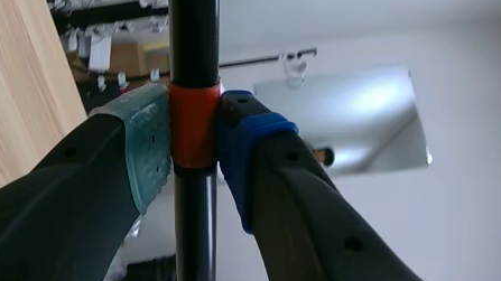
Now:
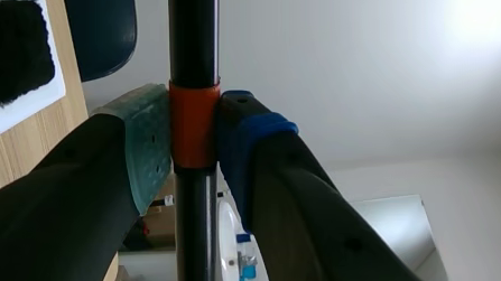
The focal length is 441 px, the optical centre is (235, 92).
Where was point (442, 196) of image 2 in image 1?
[428, 67]
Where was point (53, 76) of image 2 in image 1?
out of view
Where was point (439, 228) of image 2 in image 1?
[423, 98]
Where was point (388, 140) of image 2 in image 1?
[380, 10]
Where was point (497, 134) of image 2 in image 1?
[492, 5]
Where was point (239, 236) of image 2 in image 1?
hidden
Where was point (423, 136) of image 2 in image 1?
[416, 6]
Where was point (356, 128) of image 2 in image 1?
out of view
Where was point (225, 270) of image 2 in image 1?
hidden
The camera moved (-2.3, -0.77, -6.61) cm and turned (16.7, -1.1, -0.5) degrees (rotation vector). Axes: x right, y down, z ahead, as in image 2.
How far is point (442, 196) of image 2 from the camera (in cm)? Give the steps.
In image 1: (428, 67)
Lens distortion: small
With the camera's turn undone = (428, 67) rotated by (-16.7, 1.1, 0.5) degrees = (443, 200)
Shift in y = 200 - 196 = 4 px, too small to triangulate
Depth by eye ≈ 260.9 cm
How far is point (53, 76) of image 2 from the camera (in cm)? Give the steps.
In image 1: out of view, so can't triangulate
Depth by eye ≈ 39.7 cm
